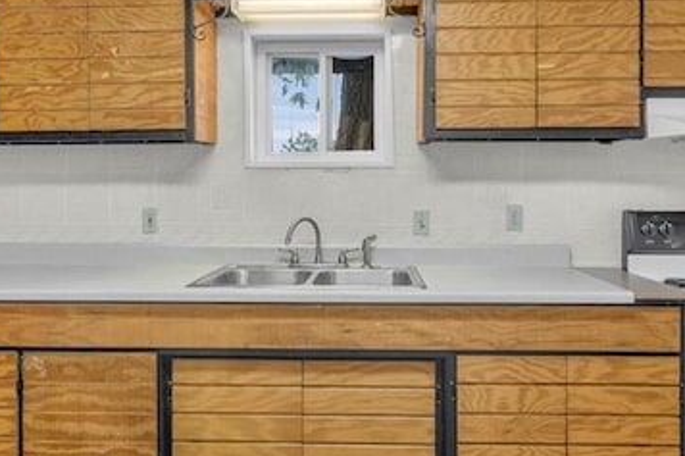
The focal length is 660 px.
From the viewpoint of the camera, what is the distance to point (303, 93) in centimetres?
297

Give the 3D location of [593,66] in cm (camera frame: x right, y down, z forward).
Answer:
(95, -62, 246)

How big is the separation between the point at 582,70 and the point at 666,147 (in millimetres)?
621

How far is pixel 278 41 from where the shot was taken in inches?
114

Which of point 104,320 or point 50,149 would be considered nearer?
point 104,320

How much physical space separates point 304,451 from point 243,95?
1484mm

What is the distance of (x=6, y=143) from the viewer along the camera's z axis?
8.75 ft

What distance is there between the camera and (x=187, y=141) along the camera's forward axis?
257 centimetres

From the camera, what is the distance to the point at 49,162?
2.92 m

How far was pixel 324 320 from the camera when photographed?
2.28 meters

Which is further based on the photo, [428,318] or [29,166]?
[29,166]

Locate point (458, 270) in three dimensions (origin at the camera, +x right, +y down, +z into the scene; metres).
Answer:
(0.48, 0.17, 2.73)

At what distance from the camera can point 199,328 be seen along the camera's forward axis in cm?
230

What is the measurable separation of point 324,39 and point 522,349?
5.08 ft

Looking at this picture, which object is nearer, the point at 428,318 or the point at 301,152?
the point at 428,318

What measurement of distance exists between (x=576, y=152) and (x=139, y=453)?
6.81ft

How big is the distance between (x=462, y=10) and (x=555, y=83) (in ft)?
1.47

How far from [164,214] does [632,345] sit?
193cm

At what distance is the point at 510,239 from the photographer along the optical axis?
2838mm

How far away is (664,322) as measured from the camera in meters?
2.22

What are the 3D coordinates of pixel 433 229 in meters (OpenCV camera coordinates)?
(0.40, 0.00, 2.85)
